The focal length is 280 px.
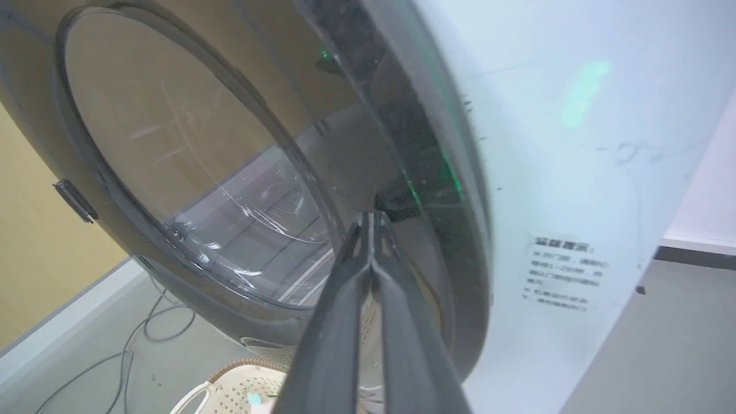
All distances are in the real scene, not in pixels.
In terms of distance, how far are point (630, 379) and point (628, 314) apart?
0.133m

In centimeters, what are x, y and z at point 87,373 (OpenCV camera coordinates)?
(-73.9, 44.6, 69.9)

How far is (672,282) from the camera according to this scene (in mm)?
562

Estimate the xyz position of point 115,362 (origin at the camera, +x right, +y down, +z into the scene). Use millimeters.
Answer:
(-664, 417, 711)

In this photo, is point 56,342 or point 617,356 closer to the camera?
point 617,356

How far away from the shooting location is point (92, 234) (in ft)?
2.791

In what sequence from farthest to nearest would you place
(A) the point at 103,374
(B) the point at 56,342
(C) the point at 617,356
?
(B) the point at 56,342 > (A) the point at 103,374 > (C) the point at 617,356

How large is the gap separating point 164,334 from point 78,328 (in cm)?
35.6

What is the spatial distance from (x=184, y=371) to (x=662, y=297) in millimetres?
1062

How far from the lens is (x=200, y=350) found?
689mm

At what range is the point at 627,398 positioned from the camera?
1.432ft

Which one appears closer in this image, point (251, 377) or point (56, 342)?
point (251, 377)

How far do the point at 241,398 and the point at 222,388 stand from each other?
0.164 ft

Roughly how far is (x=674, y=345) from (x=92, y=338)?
1.411m

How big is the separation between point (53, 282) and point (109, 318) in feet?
0.611

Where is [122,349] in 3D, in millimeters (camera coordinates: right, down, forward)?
(-666, 395, 739)

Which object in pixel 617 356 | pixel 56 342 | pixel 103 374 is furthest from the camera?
pixel 56 342

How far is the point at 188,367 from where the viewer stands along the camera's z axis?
2.162 feet

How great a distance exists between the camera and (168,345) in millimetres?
719

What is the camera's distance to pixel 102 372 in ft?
2.274

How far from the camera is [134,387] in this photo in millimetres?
643

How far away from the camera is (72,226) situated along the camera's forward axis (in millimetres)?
803
